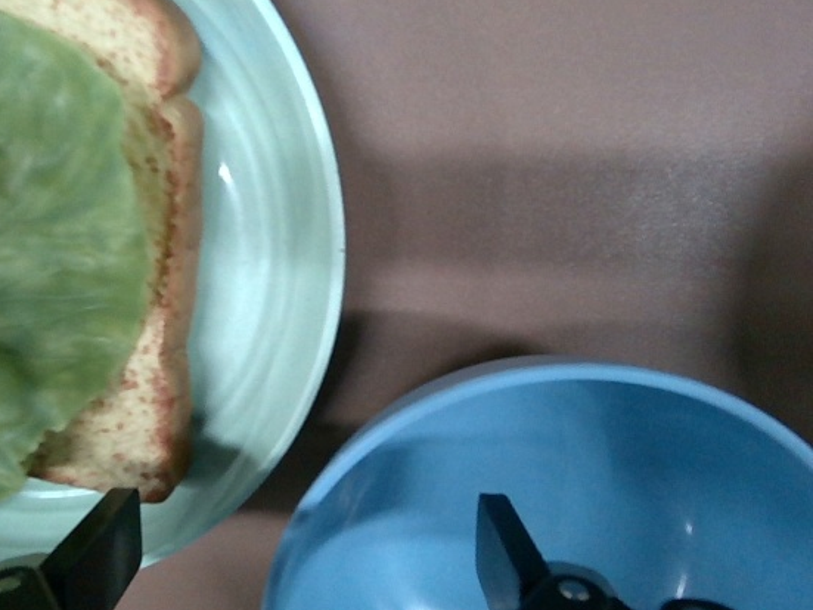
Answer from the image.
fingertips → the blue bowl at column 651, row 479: 0.097 meters
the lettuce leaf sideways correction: left 0.071 meters
